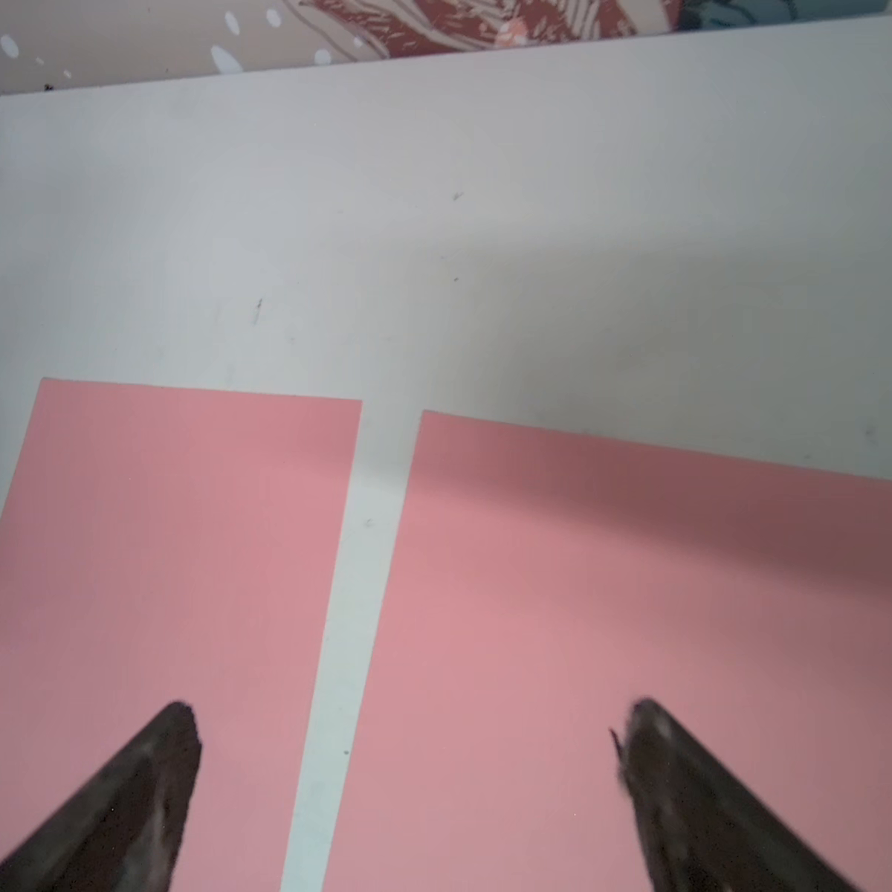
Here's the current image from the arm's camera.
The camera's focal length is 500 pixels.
If this photo were printed on thin paper and viewed from the printed side, on which side would the paper at (152, 596) be: left or right? left
Does dragging the paper at (152, 596) leftward take it away from the middle of the image? yes
